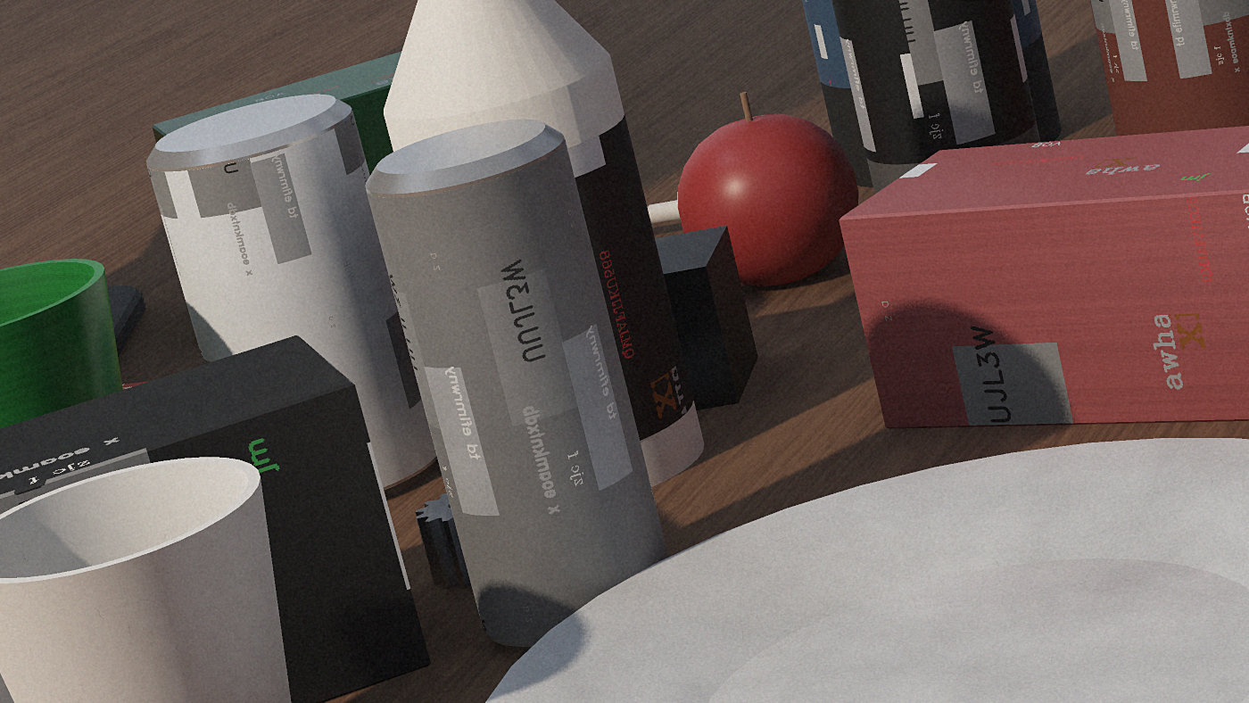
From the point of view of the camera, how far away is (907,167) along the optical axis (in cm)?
109.4

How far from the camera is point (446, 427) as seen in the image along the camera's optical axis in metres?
0.833

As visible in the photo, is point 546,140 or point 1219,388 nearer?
point 546,140

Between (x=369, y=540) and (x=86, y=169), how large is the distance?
852mm

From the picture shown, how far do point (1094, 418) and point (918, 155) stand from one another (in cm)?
19.6

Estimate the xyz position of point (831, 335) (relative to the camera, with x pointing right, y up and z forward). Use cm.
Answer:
(6.8, 0.5, 106.3)

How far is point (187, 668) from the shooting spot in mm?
742

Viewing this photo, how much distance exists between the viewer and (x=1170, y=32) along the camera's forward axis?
3.547 feet

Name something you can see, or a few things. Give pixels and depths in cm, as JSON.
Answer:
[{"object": "can", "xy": [516, 371], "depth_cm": 81.9}]

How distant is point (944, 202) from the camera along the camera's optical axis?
3.043 ft

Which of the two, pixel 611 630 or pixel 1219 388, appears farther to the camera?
pixel 1219 388

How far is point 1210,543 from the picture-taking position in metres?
0.794

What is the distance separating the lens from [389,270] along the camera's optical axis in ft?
2.725

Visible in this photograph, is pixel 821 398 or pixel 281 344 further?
pixel 821 398

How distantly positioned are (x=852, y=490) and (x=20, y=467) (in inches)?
8.68

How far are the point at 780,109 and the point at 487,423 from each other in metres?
0.607

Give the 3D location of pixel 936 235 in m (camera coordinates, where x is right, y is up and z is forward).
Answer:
(0.090, 0.033, 0.923)

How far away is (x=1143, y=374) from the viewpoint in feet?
2.962
